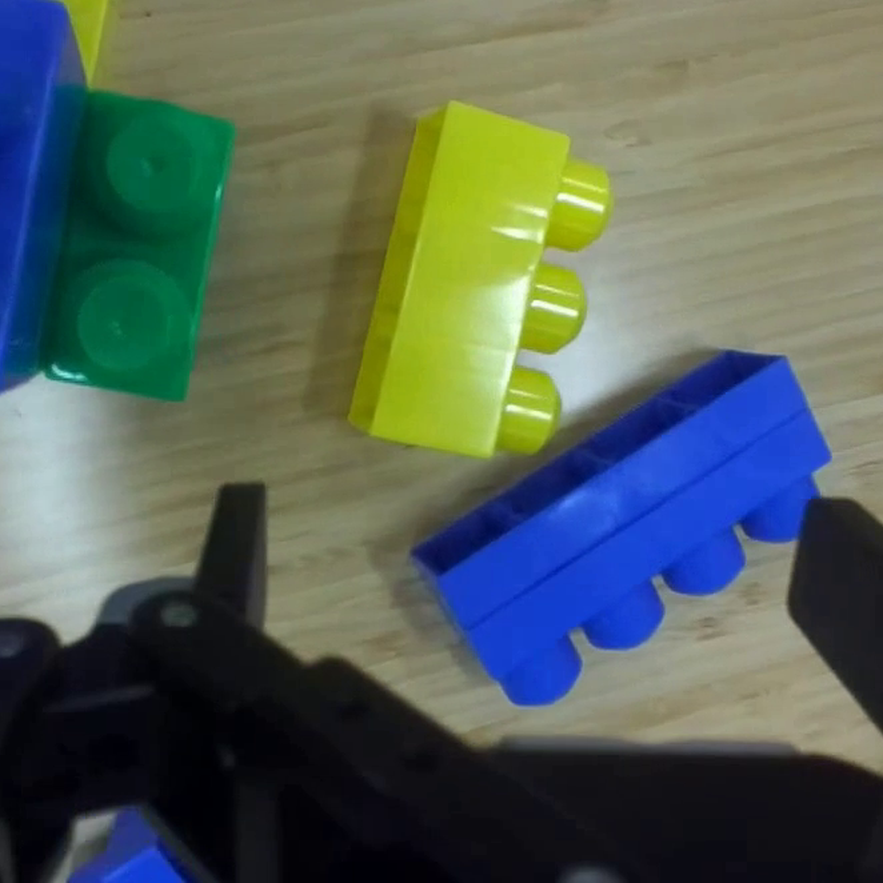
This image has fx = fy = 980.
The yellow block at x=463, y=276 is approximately 2 in in width.
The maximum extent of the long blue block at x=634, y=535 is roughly 5 in.
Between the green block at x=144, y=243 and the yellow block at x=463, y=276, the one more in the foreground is the green block.
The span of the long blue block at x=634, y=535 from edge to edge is 2 in.
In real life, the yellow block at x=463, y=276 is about 4 in long.
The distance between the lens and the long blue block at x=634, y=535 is 11 in.
